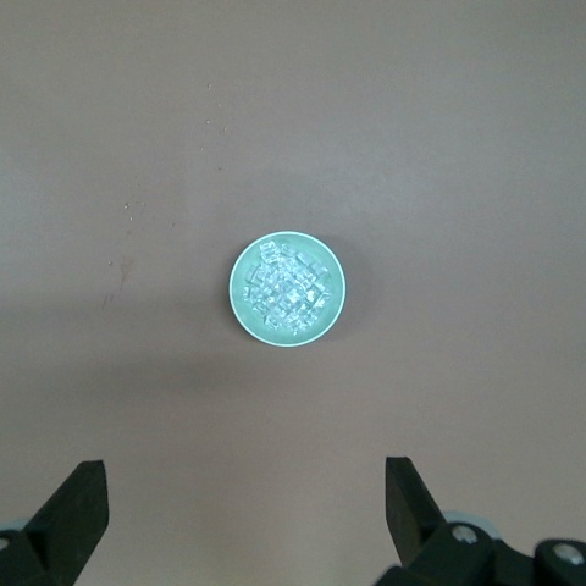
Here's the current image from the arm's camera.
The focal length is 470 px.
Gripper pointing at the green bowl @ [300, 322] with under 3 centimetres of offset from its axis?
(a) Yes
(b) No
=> b
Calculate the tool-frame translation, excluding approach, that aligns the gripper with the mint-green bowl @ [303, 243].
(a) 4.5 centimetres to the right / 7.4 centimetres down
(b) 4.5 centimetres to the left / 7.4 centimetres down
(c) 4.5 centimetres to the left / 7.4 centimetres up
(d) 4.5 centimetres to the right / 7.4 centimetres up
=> d
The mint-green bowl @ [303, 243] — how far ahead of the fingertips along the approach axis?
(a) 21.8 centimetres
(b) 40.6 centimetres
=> b
